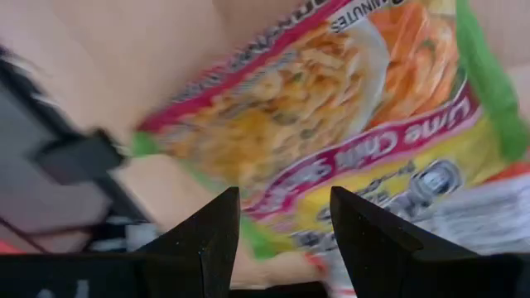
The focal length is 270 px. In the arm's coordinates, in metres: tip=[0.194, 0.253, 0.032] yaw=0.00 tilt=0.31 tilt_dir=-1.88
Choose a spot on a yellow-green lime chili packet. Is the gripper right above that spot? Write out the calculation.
Yellow-green lime chili packet: pixel (332, 124)
Where the gripper would land: (289, 168)
Error right in the picture ≈ 0.016 m
Error up in the picture ≈ 0.023 m
Picture right, in the arm's axes = (cos(yaw), sin(yaw)) = (cos(0.00), sin(0.00)) = (1.000, 0.000)
Picture up, in the arm's axes = (-sin(yaw), cos(yaw)) = (0.000, 1.000)
Move = error right × picture right + error up × picture up = 0.016 × (1.000, 0.000) + 0.023 × (0.000, 1.000) = (0.016, 0.023) m
Target = tip + move = (0.194, 0.253) + (0.016, 0.023) = (0.210, 0.276) m
Length of the move = √(0.016² + 0.023²) = 0.028 m
Lined up (within 0.02 m)? 0.028 ≥ 0.02, so no
